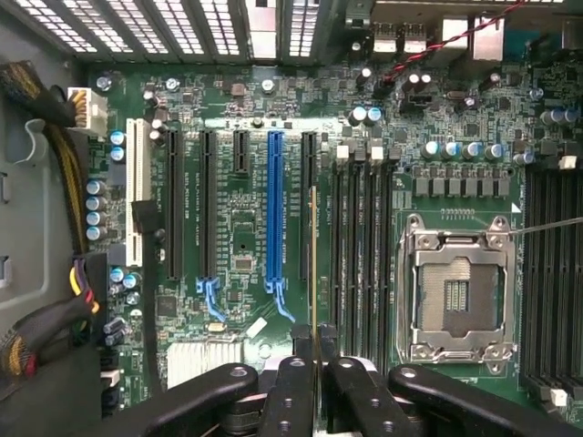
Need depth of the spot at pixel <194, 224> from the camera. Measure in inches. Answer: 8.7 inches.
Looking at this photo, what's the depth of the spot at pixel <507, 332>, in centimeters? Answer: 22.6 centimeters.
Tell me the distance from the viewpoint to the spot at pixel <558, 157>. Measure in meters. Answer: 0.208 meters.
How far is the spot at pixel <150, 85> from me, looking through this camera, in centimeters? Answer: 21.8 centimeters.
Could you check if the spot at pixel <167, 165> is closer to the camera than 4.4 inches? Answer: No.
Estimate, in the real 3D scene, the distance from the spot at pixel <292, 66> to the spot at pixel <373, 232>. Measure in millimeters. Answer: 114 millimeters.
